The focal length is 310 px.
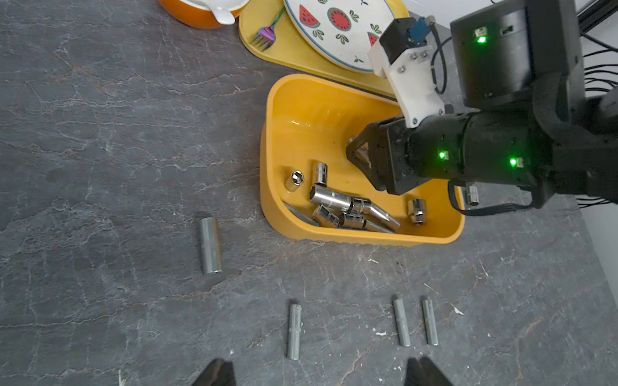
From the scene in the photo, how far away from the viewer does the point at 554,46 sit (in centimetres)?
18.7

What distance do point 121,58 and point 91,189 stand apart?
0.135m

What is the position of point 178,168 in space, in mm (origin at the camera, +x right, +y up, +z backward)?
(-127, 22, -311)

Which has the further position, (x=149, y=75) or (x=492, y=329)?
(x=492, y=329)

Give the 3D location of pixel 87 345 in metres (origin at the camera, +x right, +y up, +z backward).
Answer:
(-0.163, -0.106, -0.237)

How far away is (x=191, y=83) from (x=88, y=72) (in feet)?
0.302

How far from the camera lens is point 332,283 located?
13.23 inches

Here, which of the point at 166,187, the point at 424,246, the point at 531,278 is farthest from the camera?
the point at 531,278

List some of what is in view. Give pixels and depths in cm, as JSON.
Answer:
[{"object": "table", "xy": [18, 154], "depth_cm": 26.1}]

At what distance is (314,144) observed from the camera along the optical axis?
0.386 m

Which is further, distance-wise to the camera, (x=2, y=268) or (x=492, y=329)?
(x=492, y=329)

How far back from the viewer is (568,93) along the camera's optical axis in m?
0.190

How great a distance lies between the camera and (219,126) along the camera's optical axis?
1.131 feet

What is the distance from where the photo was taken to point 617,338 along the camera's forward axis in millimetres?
522

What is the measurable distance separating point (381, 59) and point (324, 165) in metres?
0.121

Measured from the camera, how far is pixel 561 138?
19.0 cm

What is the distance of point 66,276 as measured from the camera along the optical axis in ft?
0.806

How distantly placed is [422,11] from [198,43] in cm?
48.5
